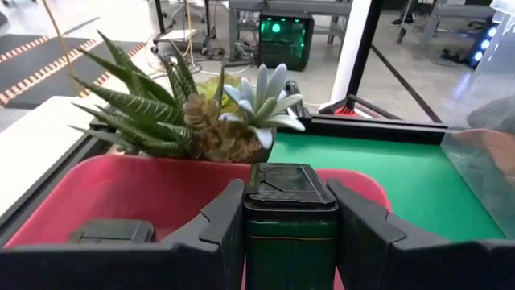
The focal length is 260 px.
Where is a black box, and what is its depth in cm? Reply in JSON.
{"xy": [290, 211], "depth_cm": 8.0}
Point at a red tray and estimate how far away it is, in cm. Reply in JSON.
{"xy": [146, 189], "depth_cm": 18.6}
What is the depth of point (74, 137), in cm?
29.1
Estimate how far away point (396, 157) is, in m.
0.292
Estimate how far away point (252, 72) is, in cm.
296.5
